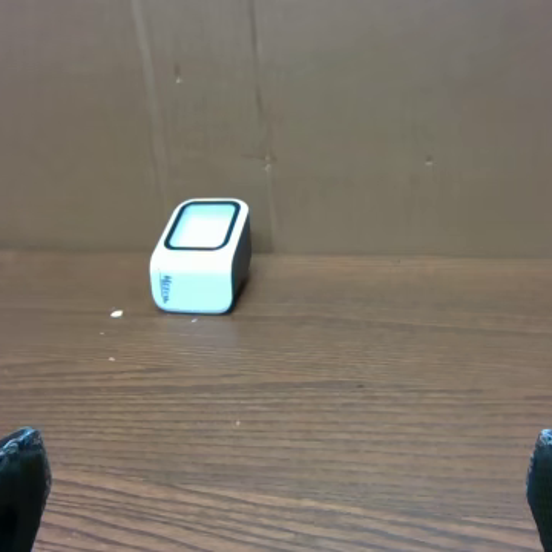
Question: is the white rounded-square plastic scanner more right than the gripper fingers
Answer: no

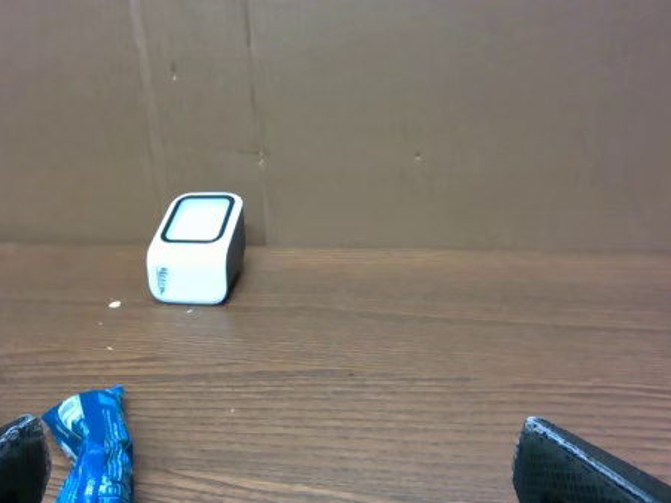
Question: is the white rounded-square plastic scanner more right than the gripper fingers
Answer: no

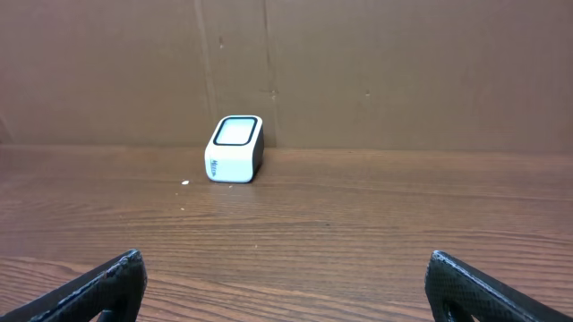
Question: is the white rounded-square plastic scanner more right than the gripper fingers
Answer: no

